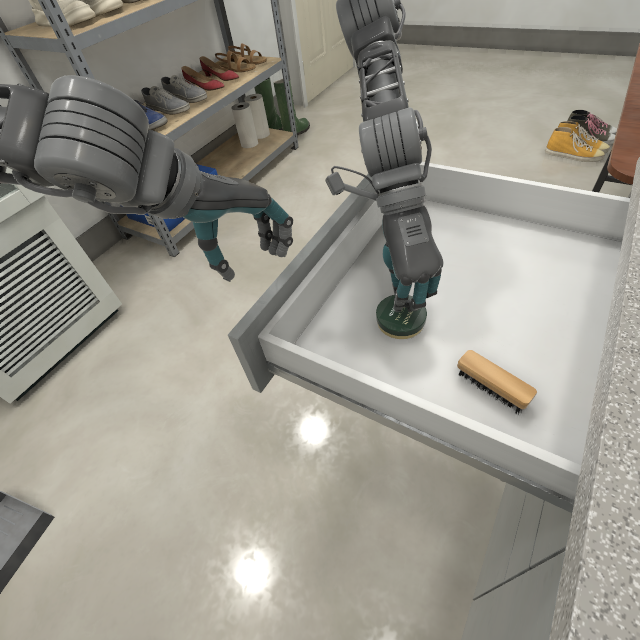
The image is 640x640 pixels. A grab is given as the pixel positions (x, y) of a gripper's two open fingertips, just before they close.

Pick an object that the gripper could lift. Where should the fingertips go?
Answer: [[471, 397], [505, 369]]

